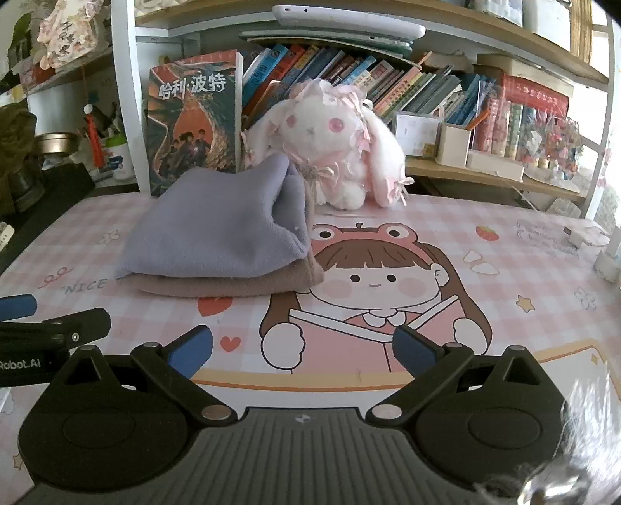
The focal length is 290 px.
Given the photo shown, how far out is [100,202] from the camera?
464mm

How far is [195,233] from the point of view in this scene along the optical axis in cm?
24.9

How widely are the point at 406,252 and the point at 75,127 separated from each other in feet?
3.056

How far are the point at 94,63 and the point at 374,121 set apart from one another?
0.617 meters

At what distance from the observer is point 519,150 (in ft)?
1.343

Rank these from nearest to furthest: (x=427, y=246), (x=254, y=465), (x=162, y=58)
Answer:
(x=254, y=465)
(x=427, y=246)
(x=162, y=58)

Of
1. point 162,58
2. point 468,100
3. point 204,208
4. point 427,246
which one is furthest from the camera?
point 162,58

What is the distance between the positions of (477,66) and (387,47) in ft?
0.977

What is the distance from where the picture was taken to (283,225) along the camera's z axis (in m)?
0.238

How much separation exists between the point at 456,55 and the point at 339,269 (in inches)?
20.79

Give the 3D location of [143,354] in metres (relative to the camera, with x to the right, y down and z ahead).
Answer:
(-0.049, 0.030, 0.077)

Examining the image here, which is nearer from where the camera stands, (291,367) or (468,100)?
(291,367)

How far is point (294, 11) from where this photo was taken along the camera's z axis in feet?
0.918

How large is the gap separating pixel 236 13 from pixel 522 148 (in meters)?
0.587

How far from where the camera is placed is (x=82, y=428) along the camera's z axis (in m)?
0.040

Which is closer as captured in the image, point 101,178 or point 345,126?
point 345,126

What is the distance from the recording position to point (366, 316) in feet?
0.793

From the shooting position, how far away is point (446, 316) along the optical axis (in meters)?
0.236

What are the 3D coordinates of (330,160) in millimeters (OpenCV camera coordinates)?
(39, -125, 356)

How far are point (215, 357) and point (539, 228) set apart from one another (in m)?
0.504

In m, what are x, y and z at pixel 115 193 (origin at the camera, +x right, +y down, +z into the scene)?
(-0.384, -0.136, 0.506)

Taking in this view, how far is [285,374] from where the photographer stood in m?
0.198
